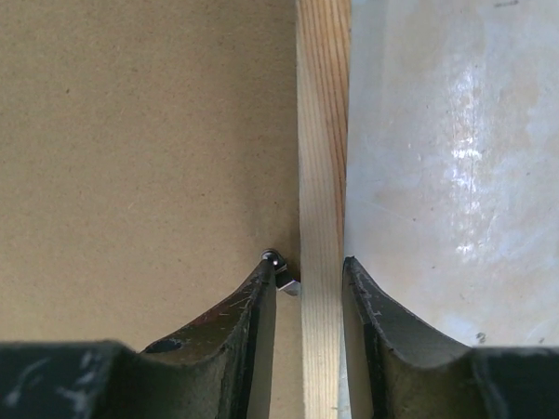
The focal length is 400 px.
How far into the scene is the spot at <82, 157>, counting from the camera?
15 cm.
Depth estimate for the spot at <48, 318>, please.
18 cm.
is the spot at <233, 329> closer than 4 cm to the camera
No.
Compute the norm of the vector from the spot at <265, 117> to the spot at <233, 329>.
8 cm.
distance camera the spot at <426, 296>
16 cm.
